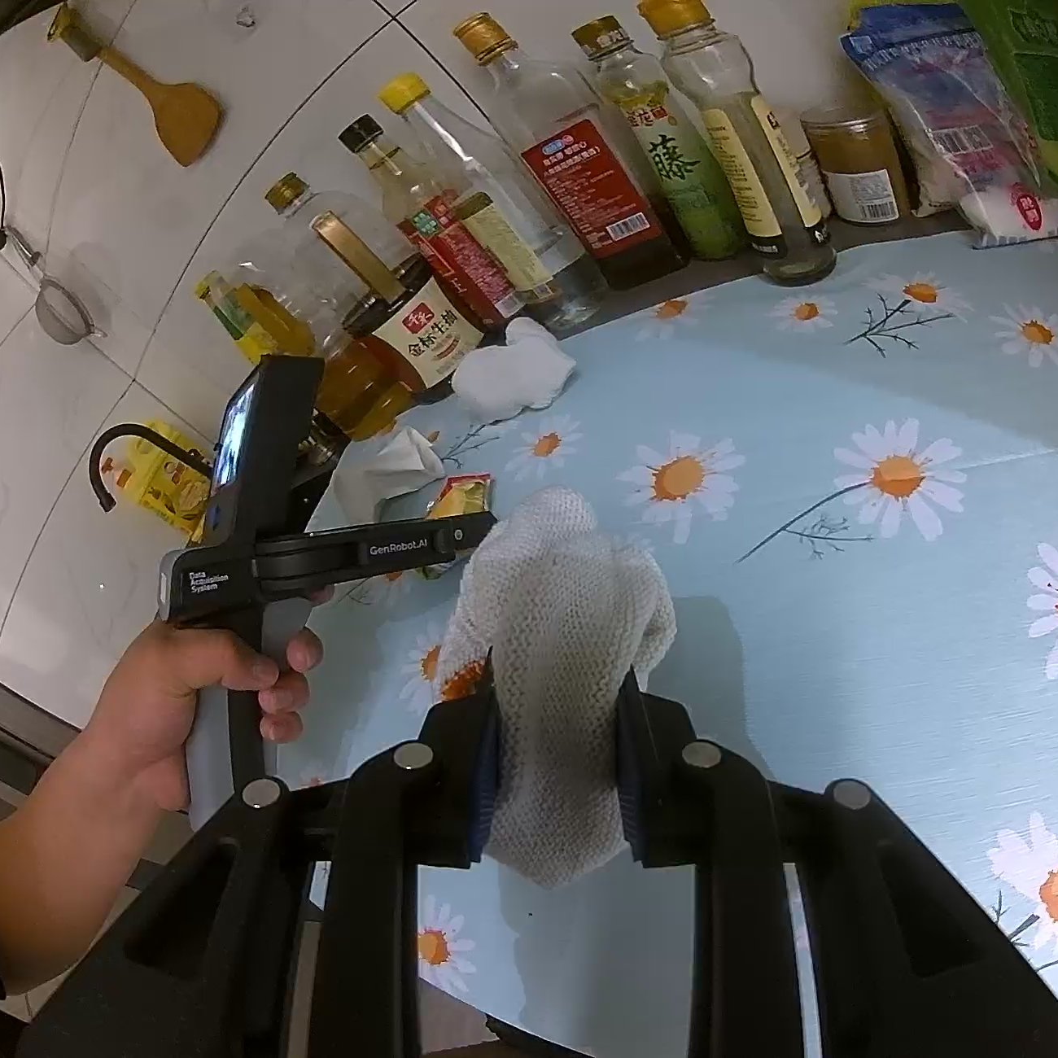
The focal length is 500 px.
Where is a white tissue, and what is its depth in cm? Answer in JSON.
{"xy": [497, 380], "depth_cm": 32.1}
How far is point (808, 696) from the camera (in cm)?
15.3
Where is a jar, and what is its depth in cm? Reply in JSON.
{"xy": [872, 185], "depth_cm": 22.1}
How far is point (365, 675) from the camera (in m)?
0.30
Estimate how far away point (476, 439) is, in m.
0.37
